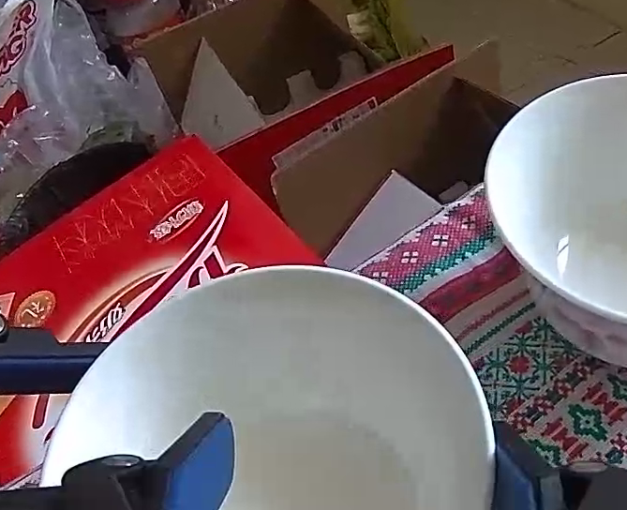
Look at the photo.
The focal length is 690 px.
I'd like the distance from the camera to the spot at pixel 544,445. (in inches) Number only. 8.2
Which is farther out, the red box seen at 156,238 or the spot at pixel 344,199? spot at pixel 344,199
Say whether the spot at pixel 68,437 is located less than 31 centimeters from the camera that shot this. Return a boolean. true
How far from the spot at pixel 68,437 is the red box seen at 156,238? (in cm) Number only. 38.2
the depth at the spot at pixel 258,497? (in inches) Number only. 6.4
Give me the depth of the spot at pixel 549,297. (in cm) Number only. 19.2
